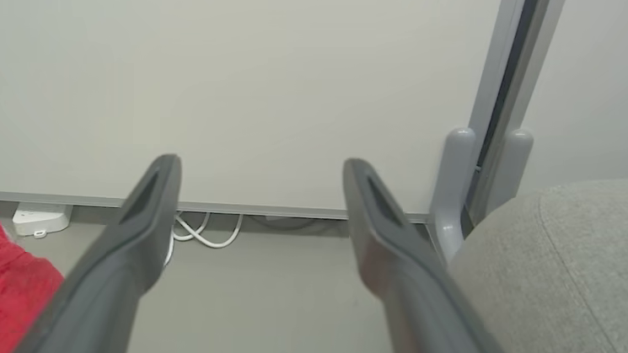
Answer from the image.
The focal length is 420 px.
Which one is more in the foreground, the point at (625, 284) or the point at (44, 54)?
Answer: The point at (625, 284).
dist the point at (625, 284) to the point at (44, 54), in millimeters?
Answer: 682mm.
quick check: the point at (368, 63) or the point at (102, 192) closer to cam?
Answer: The point at (368, 63).
How far is the point at (102, 192) from the point at (480, 240), in millimeters?
Answer: 604mm.
Check whether the distance from the camera to the point at (106, 44) is below 1000mm.
Answer: Yes.
Work out how far the point at (480, 240) is from the camera's viewpoint. Report lengths in millimeters.
Answer: 375mm.
